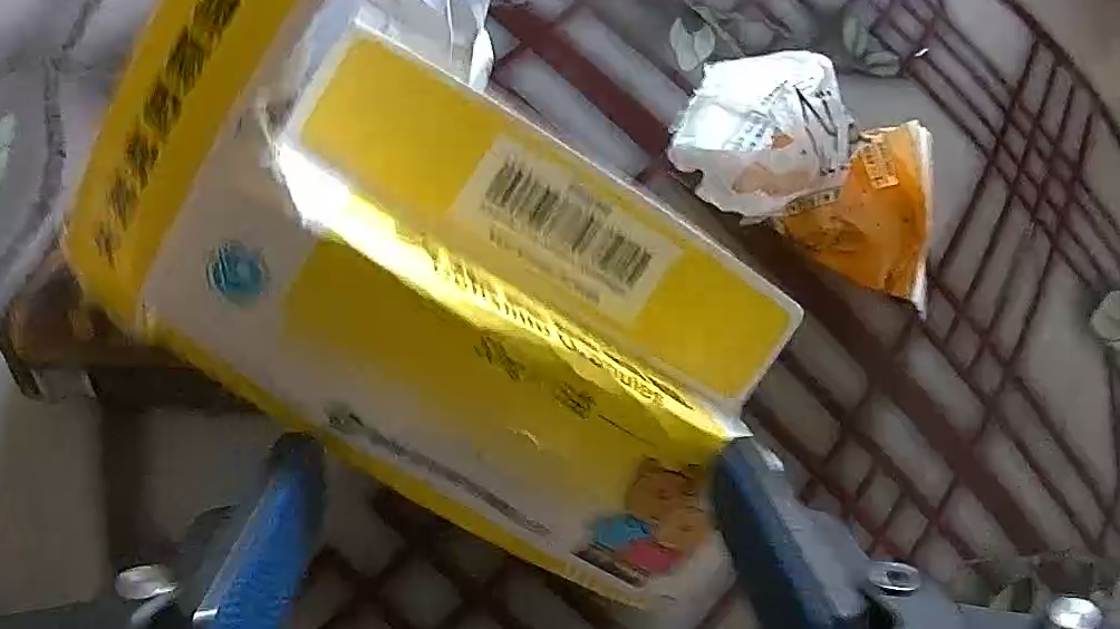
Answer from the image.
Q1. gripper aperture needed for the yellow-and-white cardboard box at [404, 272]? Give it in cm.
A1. 6.4 centimetres

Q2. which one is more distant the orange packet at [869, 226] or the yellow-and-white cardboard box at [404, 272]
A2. the orange packet

